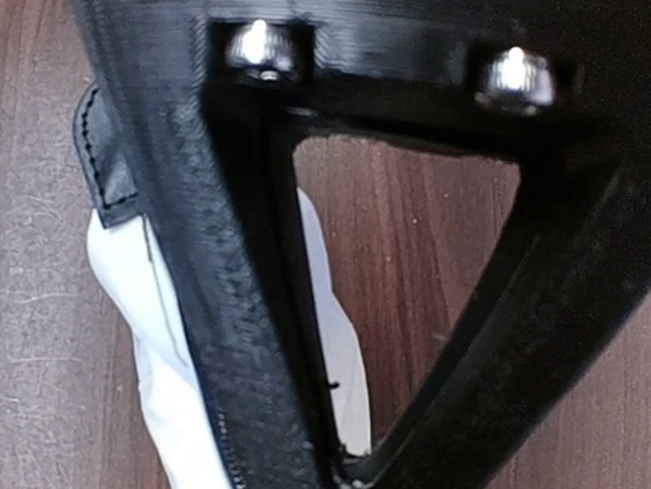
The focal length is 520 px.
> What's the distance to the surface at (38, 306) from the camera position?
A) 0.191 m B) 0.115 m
A
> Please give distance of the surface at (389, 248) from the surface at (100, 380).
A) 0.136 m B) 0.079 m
A
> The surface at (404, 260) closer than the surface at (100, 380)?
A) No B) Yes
A
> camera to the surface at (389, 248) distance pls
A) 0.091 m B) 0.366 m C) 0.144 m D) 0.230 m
D
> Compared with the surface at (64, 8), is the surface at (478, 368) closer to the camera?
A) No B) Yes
B
